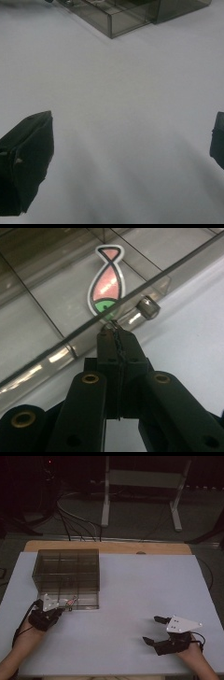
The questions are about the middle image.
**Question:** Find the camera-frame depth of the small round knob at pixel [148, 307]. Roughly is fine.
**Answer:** 11 cm.

